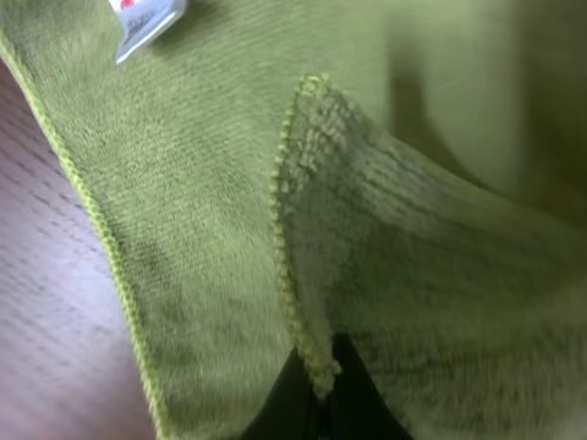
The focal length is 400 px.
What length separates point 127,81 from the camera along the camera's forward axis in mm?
129

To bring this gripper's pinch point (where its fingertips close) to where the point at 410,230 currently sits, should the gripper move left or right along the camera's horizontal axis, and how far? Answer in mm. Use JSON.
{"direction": "right", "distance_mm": 34}

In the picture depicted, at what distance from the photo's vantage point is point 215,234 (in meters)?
0.135

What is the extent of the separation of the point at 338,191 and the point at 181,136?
0.054 metres

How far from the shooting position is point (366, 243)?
0.135m

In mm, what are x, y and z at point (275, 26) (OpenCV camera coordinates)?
(-5, -61, 125)

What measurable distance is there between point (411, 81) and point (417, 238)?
0.053m

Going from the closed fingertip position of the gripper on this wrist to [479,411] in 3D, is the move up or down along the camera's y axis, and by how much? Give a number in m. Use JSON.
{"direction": "down", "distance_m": 0.034}

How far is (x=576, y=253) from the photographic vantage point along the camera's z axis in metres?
0.135

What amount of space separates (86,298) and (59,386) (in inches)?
1.43

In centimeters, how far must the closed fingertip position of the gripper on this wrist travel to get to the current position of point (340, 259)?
4.7

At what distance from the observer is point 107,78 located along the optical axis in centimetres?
12.9

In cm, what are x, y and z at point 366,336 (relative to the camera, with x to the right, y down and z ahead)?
(2.6, 4.1, 13.7)

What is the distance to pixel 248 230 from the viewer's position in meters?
0.134

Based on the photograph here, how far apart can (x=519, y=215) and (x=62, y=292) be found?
161 mm

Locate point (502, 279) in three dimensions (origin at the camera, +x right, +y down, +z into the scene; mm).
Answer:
(74, 21, 136)

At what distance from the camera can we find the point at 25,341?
146mm

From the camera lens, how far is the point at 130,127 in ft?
0.430

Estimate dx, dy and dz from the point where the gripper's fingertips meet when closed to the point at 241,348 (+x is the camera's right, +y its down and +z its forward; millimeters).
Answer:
(-24, 10, 44)

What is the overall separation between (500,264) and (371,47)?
0.087 meters

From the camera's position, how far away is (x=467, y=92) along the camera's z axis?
127 millimetres

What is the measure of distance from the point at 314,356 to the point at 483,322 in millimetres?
85
